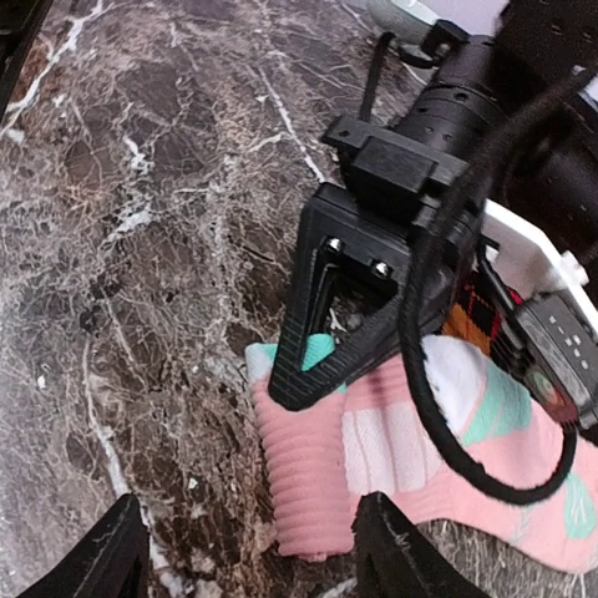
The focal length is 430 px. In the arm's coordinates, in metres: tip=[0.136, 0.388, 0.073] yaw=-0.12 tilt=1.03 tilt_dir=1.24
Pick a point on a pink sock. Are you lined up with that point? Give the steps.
Pink sock: at (574, 528)
Spot straight below the gripper: (197, 521)
Error right in the picture ≈ 0.220 m
Error up in the picture ≈ -0.028 m
Picture right, in the arm's axes = (cos(yaw), sin(yaw)) = (cos(-0.12), sin(-0.12)) = (0.993, -0.120)
Picture up, in the arm's axes = (-sin(yaw), cos(yaw)) = (0.120, 0.993)
Move = error right × picture right + error up × picture up = 0.220 × (0.993, -0.120) + (-0.028) × (0.120, 0.993) = (0.215, -0.054) m
New position = tip + move = (0.136, 0.388) + (0.215, -0.054) = (0.351, 0.334) m
Length of the move = √(0.215² + (-0.054)²) = 0.222 m
Lined up (within 0.02 m)? 0.222 ≥ 0.02, so no
